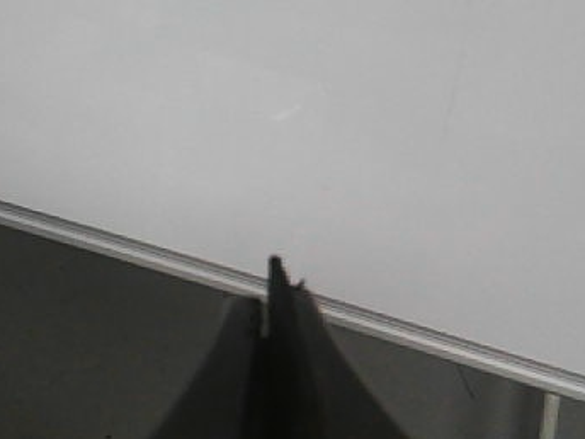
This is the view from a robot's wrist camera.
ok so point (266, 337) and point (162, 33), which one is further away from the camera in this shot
It's point (162, 33).

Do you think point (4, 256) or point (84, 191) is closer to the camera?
Point (84, 191) is closer.

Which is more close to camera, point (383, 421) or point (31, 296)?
Point (383, 421) is closer to the camera.

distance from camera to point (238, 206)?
It's roughly 474mm from the lens.

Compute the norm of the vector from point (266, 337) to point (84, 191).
Roughly 411mm.

